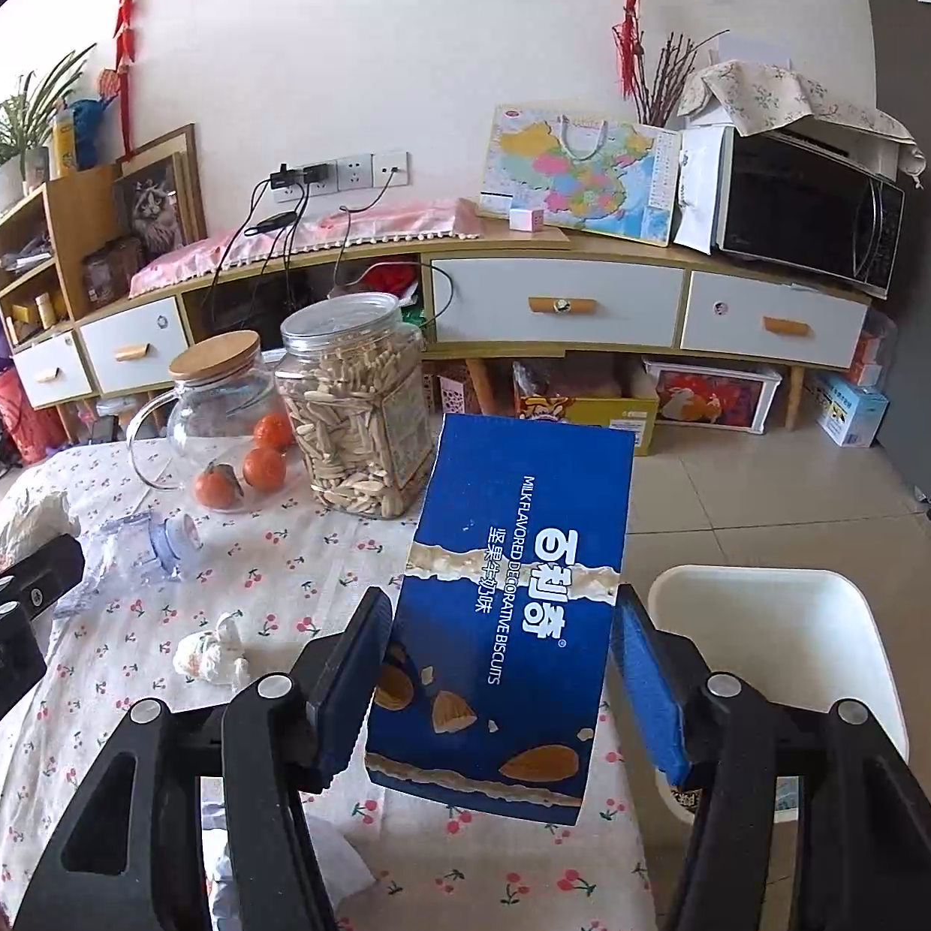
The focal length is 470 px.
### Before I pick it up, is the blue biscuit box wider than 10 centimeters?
No

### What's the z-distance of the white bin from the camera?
39.7 centimeters

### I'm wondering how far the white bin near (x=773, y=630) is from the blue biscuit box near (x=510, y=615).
41.4 centimeters

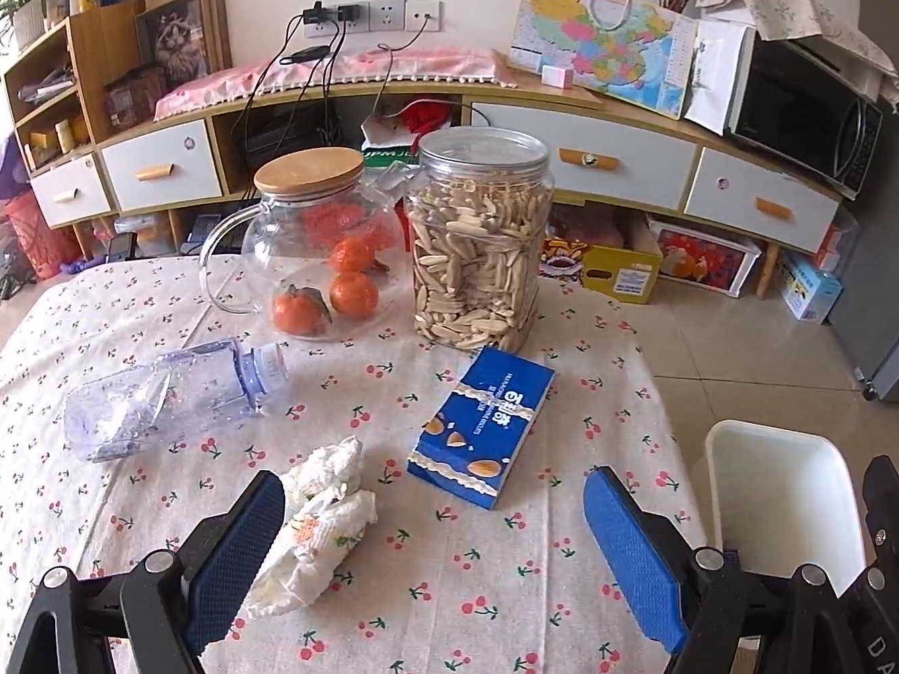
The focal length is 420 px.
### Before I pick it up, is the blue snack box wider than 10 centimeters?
No

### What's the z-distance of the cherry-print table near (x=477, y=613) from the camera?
19.3 centimeters

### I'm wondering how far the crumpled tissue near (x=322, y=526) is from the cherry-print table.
9.5 centimeters

